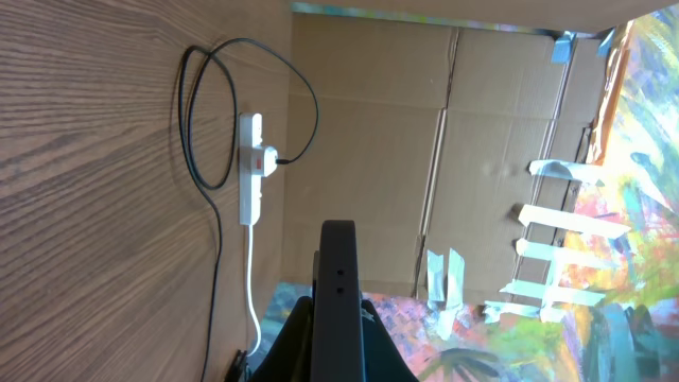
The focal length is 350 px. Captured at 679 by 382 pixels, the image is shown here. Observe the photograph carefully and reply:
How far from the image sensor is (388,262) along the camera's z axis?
108.3 centimetres

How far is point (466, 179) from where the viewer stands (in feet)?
3.259

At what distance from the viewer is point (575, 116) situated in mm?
924

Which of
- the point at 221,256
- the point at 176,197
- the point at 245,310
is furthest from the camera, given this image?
the point at 245,310

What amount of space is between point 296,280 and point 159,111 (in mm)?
861

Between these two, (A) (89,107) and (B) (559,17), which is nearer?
(A) (89,107)

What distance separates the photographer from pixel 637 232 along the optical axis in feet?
3.292

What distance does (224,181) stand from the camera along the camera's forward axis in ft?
1.780

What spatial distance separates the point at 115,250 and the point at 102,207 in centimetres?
4.6

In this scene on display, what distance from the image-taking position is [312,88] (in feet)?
3.127

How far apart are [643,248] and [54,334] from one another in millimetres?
1351

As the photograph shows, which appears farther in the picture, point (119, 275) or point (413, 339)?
point (413, 339)

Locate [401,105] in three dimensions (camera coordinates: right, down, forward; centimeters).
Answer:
(16.8, -23.7, 94.8)

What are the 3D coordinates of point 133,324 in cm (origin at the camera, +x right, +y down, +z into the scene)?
(-20.7, 13.2, 34.1)

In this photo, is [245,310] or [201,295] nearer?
[201,295]

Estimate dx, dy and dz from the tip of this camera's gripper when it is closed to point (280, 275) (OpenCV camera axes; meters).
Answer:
(-0.192, 0.235, 1.017)

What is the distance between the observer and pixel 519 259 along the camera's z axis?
1.050 metres

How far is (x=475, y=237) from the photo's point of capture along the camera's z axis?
3.409ft

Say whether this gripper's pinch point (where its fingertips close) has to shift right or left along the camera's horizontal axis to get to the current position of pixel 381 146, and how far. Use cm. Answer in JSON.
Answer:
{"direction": "right", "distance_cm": 11.7}

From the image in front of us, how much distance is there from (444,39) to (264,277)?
775 millimetres

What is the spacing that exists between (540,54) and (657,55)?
0.951 feet

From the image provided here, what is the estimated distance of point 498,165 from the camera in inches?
38.41

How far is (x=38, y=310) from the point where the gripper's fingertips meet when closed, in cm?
25.2

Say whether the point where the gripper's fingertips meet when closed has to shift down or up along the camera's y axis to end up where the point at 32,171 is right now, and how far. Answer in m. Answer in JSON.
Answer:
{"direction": "up", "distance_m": 0.047}

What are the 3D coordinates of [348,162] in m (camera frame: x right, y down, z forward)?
(0.023, -0.084, 1.004)

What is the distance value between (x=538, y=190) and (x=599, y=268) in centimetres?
33.1

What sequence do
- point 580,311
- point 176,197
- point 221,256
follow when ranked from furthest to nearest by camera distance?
point 580,311, point 221,256, point 176,197
